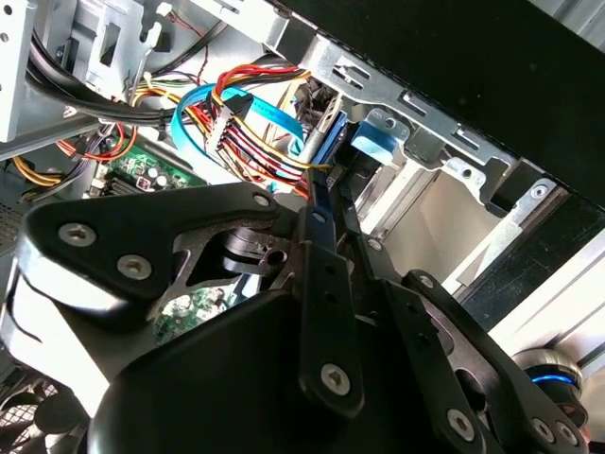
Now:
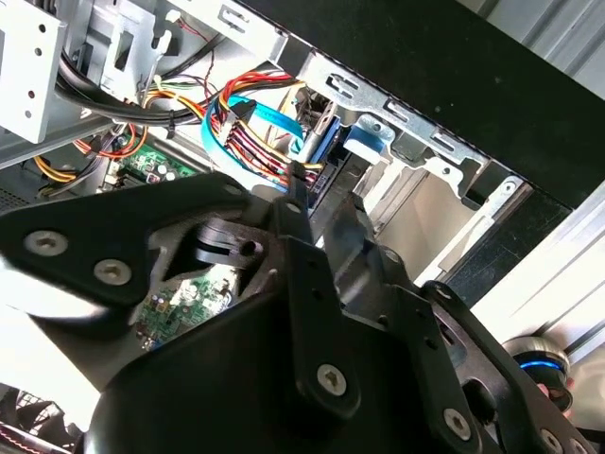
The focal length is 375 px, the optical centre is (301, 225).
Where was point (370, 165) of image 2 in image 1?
[380, 165]
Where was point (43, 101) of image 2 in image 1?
[12, 94]
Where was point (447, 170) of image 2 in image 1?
[468, 172]
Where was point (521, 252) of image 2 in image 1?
[553, 264]
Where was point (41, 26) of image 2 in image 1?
[6, 7]
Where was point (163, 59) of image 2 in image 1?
[153, 54]
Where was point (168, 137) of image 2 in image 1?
[159, 139]
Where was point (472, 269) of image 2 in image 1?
[496, 283]
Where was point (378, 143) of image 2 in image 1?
[390, 141]
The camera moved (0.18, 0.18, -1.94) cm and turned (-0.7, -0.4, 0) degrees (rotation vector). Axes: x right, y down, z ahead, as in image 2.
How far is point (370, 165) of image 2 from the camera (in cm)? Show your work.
Same point in image 1: (380, 165)
Lens distortion: small
Corrected for the turn = (380, 165) rotated by (0.7, 0.4, 0) degrees = (383, 160)
Parallax in x = 383 - 370 = 13 px
Pixels from centre = 383 - 301 = 82 px
Depth = (focal length * move right - pixels from centre * move ahead) / parallax = (375 * 0.18 - 82 * (-1.94)) / 13 = (67.5 - (-159.08)) / 13 = 226.58 / 13 = 17.4 cm
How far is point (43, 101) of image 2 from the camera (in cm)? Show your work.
Same point in image 1: (12, 94)
Lens distortion: small
Corrected for the turn = (12, 94) rotated by (0.7, 0.4, 0) degrees = (15, 90)
Parallax in x = 15 - 43 = -28 px
Pixels from centre = 15 - 301 = -286 px
Depth = (focal length * move right - pixels from centre * move ahead) / parallax = (375 * 0.18 - (-286) * (-1.94)) / (-28) = (67.5 - 554.84) / (-28) = -487.34 / (-28) = 17.4 cm
